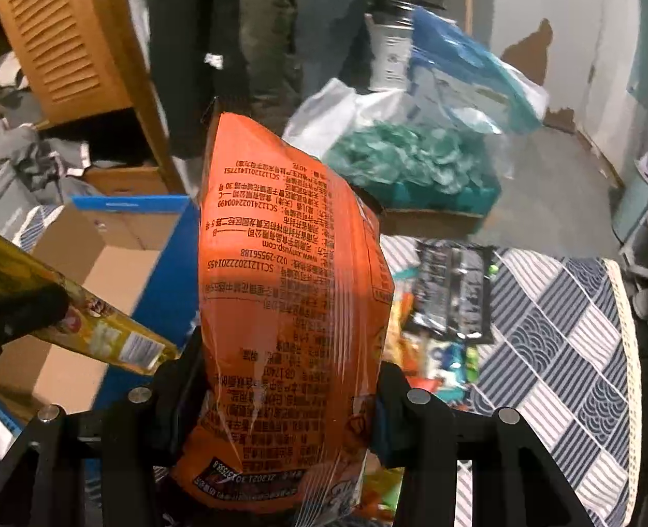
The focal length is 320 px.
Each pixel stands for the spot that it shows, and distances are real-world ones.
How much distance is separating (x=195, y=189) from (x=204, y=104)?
28.9cm

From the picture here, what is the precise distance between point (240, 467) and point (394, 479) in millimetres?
176

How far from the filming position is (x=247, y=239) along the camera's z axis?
0.08 metres

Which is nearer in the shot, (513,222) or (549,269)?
(549,269)

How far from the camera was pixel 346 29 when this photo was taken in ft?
1.39

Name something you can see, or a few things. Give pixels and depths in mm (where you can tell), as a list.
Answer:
- louvred wooden door (49, 18)
- blue-and-white patterned cloth (567, 360)
- puffy orange snack bag (292, 313): 80 mm
- teal-filled plastic bag (417, 158): 463 mm

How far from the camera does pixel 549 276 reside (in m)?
0.35

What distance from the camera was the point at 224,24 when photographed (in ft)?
1.39

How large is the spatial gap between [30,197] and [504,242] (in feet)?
4.21

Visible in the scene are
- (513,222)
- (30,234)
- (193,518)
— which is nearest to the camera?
(193,518)

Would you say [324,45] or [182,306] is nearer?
[182,306]

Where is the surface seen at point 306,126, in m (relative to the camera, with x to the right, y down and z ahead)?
(-0.024, -0.228, 0.498)

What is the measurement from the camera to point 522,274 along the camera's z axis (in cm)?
36.6

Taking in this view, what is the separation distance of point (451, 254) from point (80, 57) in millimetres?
862

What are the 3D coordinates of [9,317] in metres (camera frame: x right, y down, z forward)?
(-0.126, 0.024, 0.081)

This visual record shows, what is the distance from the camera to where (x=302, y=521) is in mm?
77

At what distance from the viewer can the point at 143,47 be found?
1.584 ft

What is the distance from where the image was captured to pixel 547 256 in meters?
0.36
